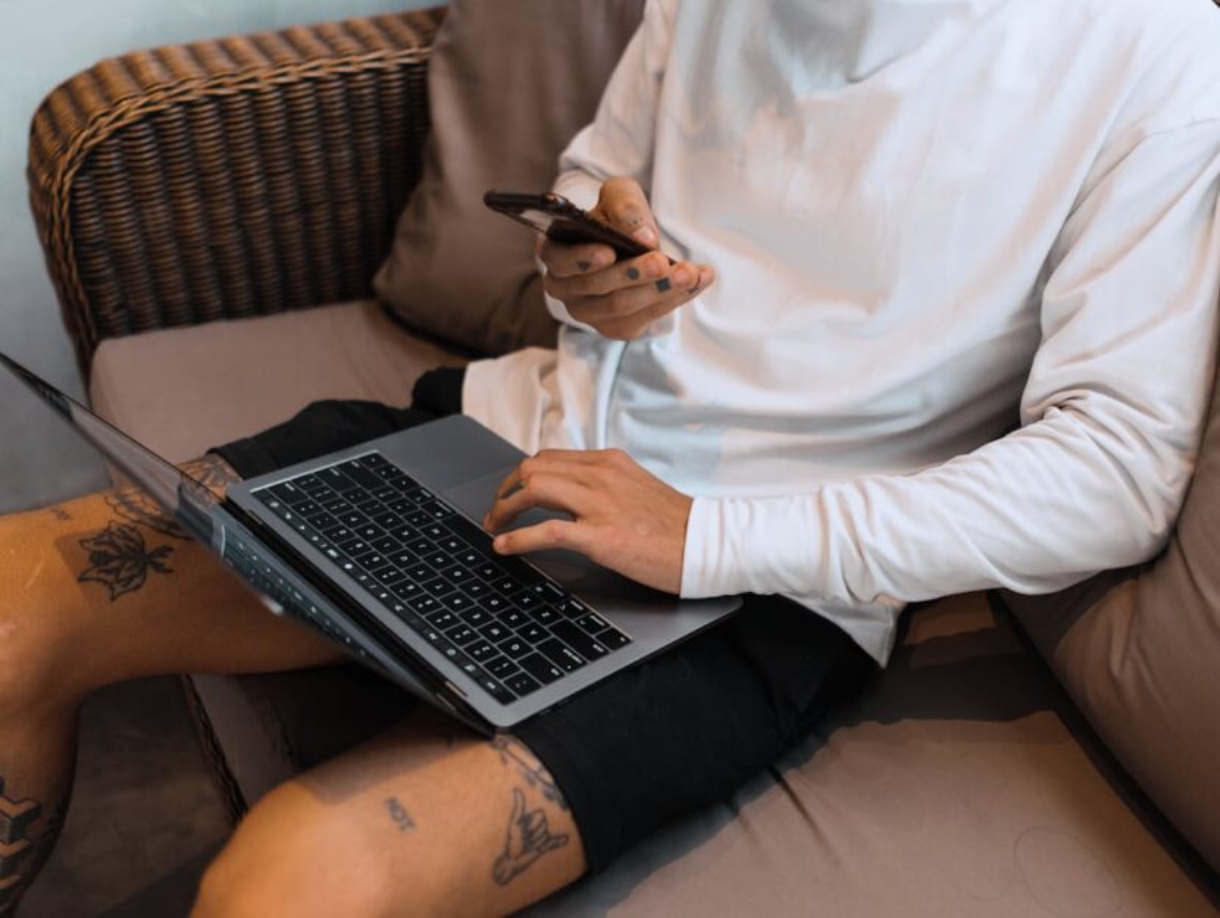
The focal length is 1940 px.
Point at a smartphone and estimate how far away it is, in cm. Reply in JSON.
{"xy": [562, 221], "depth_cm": 127.4}
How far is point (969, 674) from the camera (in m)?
1.391
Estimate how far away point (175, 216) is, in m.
1.672
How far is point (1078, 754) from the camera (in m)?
1.328
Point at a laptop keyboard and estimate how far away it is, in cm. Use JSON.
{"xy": [444, 576], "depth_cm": 128.7}
